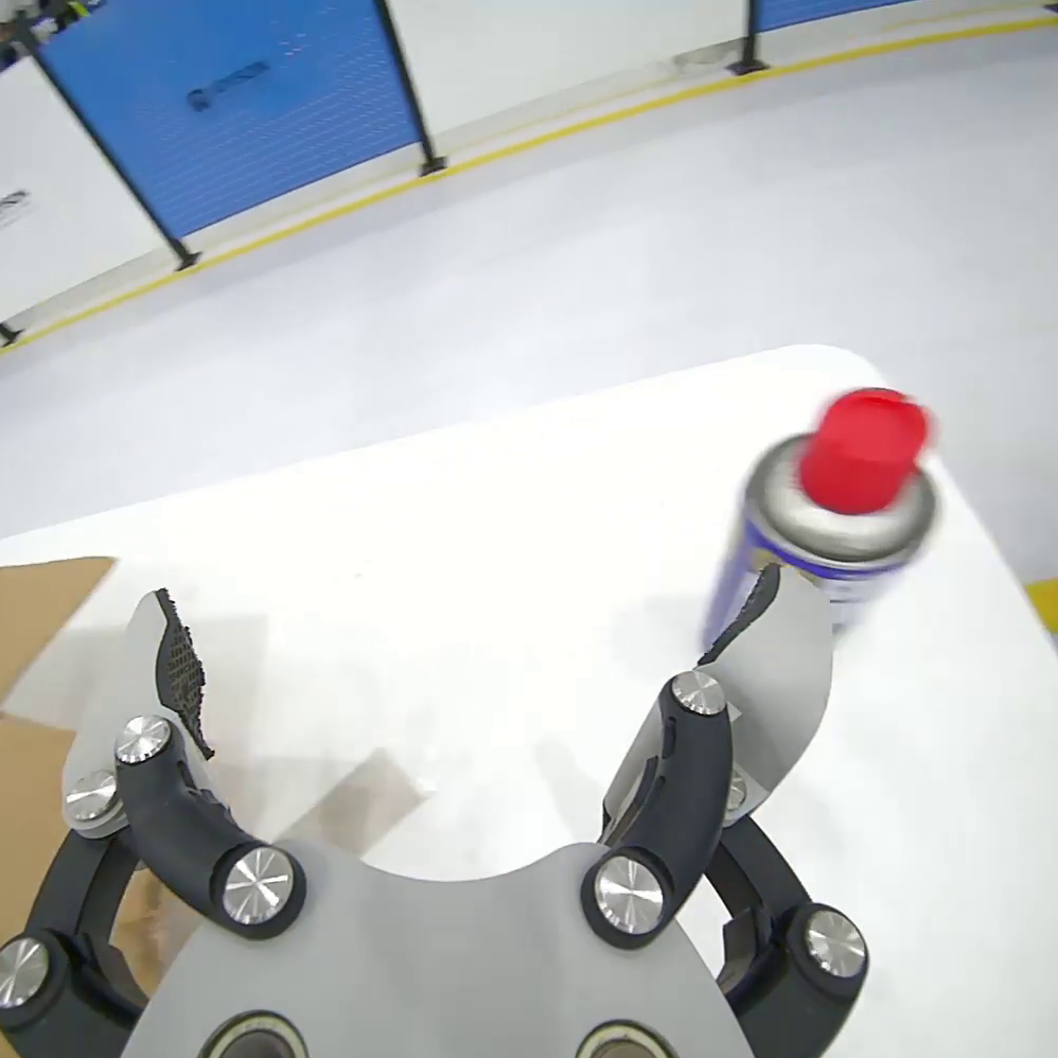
Grasp planning: width of the red cap? Answer in mm. Just the number.
Answer:
31
How much distance separates the camera from the red cap? Answer in mm. Just the number.
Answer:
149
